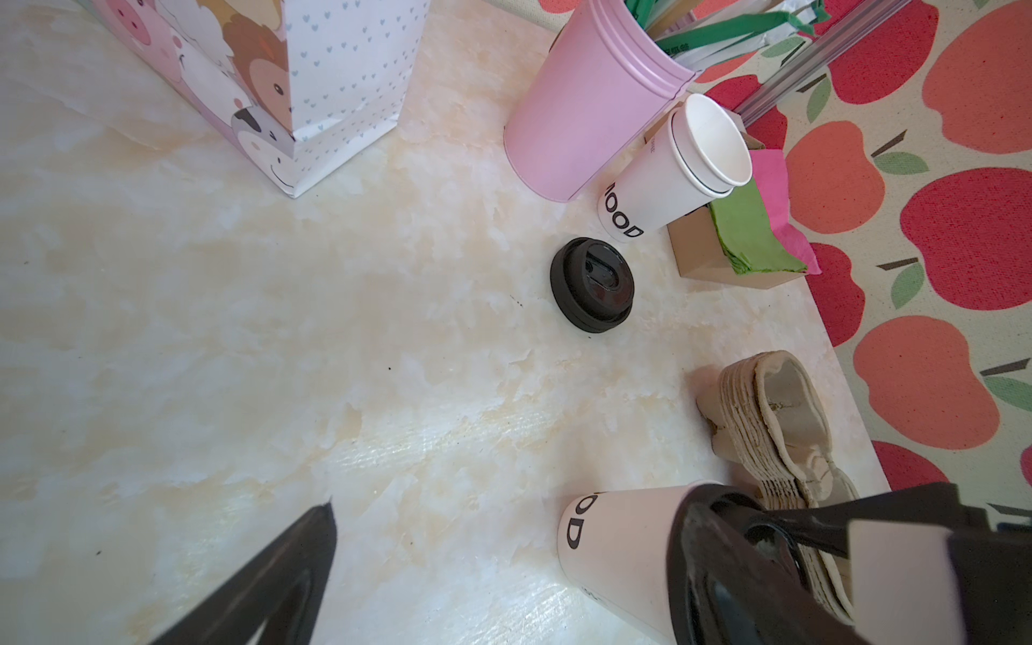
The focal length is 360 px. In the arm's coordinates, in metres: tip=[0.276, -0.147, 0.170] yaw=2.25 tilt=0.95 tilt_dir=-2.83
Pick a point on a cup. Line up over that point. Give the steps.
Cup: pixel (618, 531)
Spot straight below the gripper: (389, 496)
Error right in the image ~ 0.123 m
Error up in the image ~ -0.020 m
Image right, in the arm's axes = (cos(yaw), sin(yaw)) = (cos(2.25), sin(2.25)) = (-0.628, 0.778)
Image up, in the arm's axes = (-sin(yaw), cos(yaw)) = (-0.778, -0.628)
Move = error right * image right + error up * image up = 0.123 * (-0.628, 0.778) + (-0.020) * (-0.778, -0.628) = (-0.062, 0.108) m
Goal = tip + move = (0.276, -0.147) + (-0.062, 0.108) = (0.214, -0.039) m
Distance to move = sqrt((-0.062)**2 + 0.108**2) = 0.125 m
Lined up to begin with (within 0.02 m)? 0.125 >= 0.02, so no
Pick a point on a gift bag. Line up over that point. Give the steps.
Gift bag: pixel (295, 72)
Spot straight below the gripper: (389, 496)
Error right in the image ~ -0.083 m
Error up in the image ~ 0.180 m
Image right, in the arm's axes = (cos(yaw), sin(yaw)) = (cos(2.25), sin(2.25)) = (-0.628, 0.778)
Image up, in the arm's axes = (-sin(yaw), cos(yaw)) = (-0.778, -0.628)
Move = error right * image right + error up * image up = -0.083 * (-0.628, 0.778) + 0.180 * (-0.778, -0.628) = (-0.088, -0.178) m
Goal = tip + move = (0.276, -0.147) + (-0.088, -0.178) = (0.188, -0.325) m
Distance to move = sqrt((-0.088)**2 + (-0.178)**2) = 0.199 m
Lined up to begin with (within 0.02 m)? 0.199 >= 0.02, so no
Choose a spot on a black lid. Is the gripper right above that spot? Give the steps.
Black lid: pixel (593, 280)
Spot straight below the gripper: (389, 496)
Error right in the image ~ 0.158 m
Error up in the image ~ 0.164 m
Image right, in the arm's axes = (cos(yaw), sin(yaw)) = (cos(2.25), sin(2.25)) = (-0.628, 0.778)
Image up, in the arm's axes = (-sin(yaw), cos(yaw)) = (-0.778, -0.628)
Move = error right * image right + error up * image up = 0.158 * (-0.628, 0.778) + 0.164 * (-0.778, -0.628) = (-0.227, 0.020) m
Goal = tip + move = (0.276, -0.147) + (-0.227, 0.020) = (0.049, -0.127) m
Distance to move = sqrt((-0.227)**2 + 0.020**2) = 0.228 m
Lined up (within 0.02 m)? 0.228 >= 0.02, so no
